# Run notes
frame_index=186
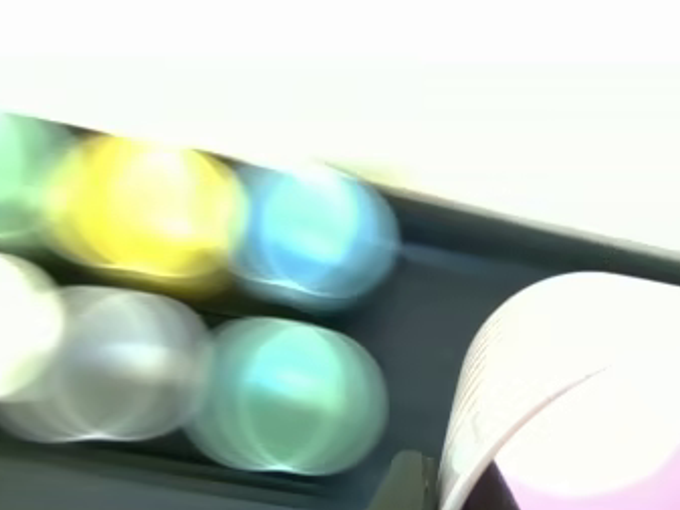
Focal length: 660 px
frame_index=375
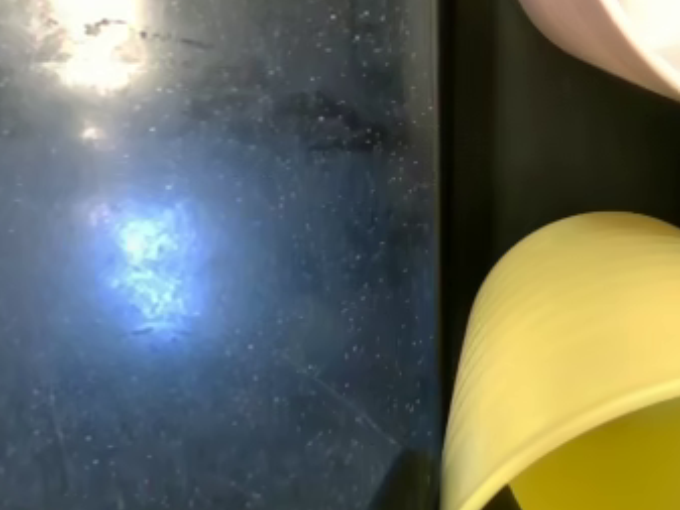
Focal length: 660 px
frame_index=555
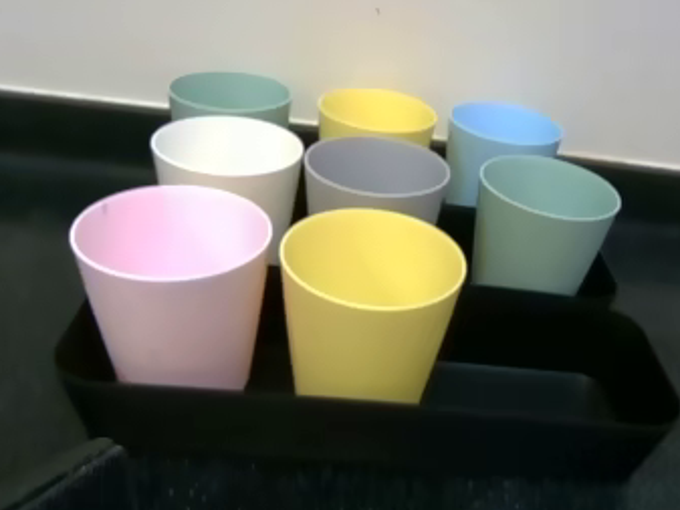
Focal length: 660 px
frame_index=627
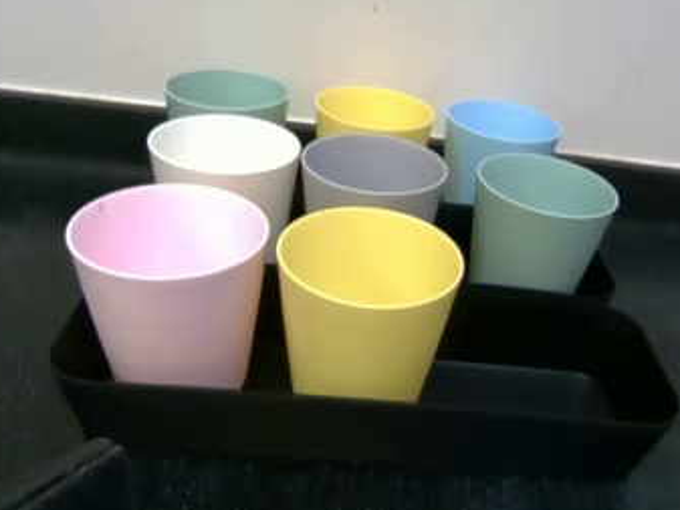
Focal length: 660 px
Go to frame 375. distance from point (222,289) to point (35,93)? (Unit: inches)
They're about 2.5in apart.
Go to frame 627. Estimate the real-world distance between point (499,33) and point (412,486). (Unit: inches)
Around 13.6in, point to point.
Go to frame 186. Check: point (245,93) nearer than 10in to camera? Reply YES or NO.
NO.
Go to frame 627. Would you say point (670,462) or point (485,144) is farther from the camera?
Point (485,144), it's more distant.
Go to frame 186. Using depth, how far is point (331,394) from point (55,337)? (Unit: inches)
About 5.7in.
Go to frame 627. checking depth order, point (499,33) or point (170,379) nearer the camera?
It looks like point (170,379) is nearer.
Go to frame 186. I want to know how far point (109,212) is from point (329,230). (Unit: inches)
Straight line: 4.8in.
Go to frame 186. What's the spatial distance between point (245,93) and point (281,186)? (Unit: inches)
About 2.4in.
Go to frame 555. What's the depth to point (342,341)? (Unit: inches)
Looks like 9.7in.
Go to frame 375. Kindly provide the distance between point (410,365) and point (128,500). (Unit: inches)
Looks like 3.6in.
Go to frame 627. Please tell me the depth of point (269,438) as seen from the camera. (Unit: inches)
I'd say 10.8in.
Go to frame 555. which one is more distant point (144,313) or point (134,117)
That would be point (134,117).
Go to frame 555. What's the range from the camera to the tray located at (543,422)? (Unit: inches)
I'd say 10.1in.
